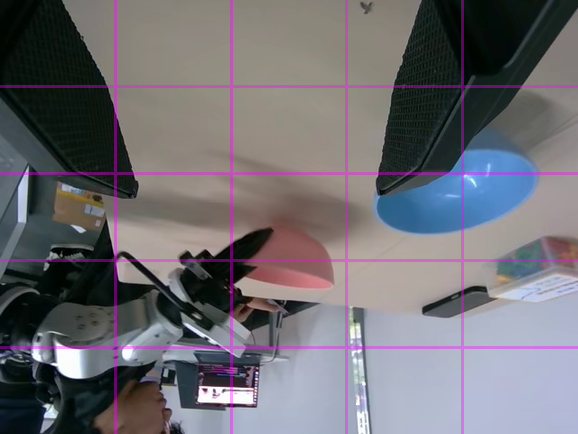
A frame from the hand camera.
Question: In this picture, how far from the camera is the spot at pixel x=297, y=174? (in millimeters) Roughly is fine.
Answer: Approximately 362 mm.

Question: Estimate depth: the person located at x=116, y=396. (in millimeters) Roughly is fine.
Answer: I'd estimate 855 mm.

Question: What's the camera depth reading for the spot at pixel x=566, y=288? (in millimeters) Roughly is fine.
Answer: It's roughly 520 mm from the lens.

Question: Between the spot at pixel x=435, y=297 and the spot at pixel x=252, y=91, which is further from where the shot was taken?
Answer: The spot at pixel x=435, y=297, I'd say.

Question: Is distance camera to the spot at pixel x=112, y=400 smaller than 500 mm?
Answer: no

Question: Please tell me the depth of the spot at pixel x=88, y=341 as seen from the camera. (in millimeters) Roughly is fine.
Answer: I'd say 340 mm.

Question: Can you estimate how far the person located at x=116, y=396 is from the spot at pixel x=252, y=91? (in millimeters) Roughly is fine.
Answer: Straight line: 882 mm.

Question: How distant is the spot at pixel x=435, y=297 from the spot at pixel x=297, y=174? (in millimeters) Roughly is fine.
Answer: About 532 mm, straight-line.

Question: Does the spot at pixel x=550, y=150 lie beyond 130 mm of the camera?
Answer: yes

